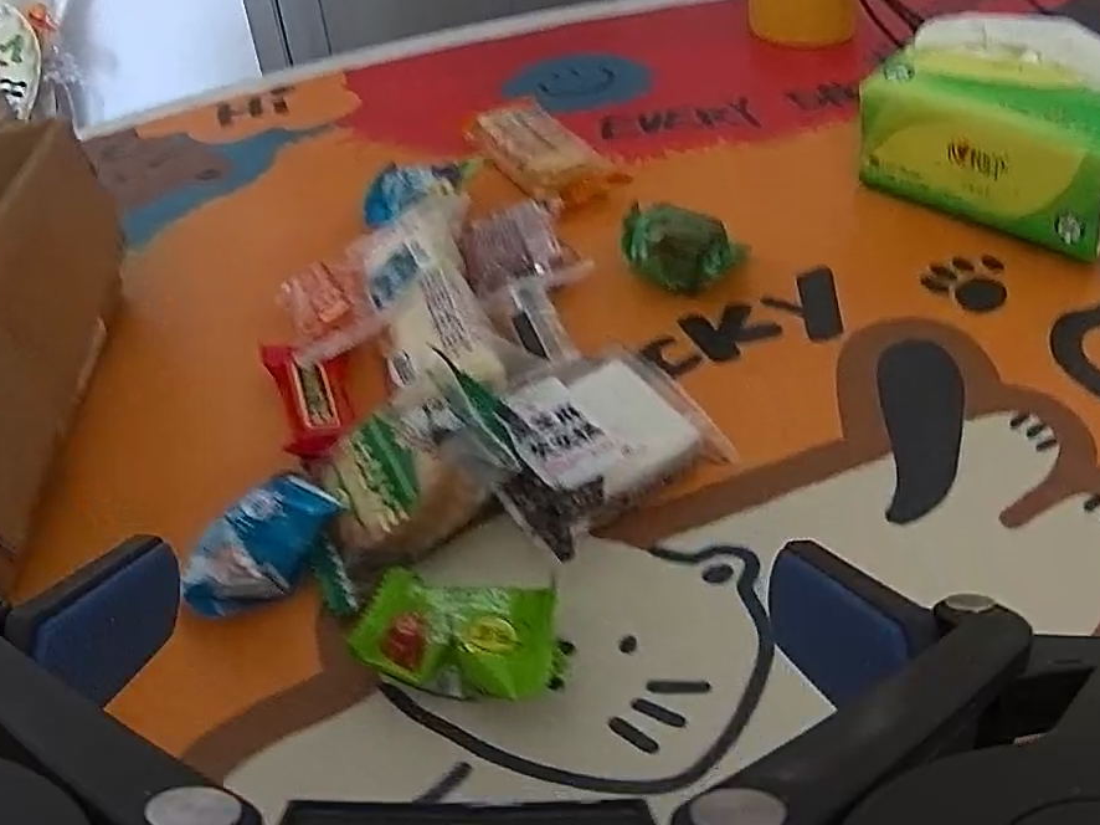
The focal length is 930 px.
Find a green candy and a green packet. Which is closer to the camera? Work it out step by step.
Green candy: at (673, 246), depth ~ 37.6 cm
Green packet: at (456, 629), depth ~ 24.7 cm
Depths: 24.7 < 37.6
Closer to the camera: green packet
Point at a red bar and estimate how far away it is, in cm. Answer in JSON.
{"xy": [309, 393], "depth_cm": 34.9}
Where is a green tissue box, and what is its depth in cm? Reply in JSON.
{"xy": [1002, 132], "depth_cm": 36.1}
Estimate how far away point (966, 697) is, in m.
0.068
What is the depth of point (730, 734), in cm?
23.8
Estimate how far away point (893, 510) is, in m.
0.289
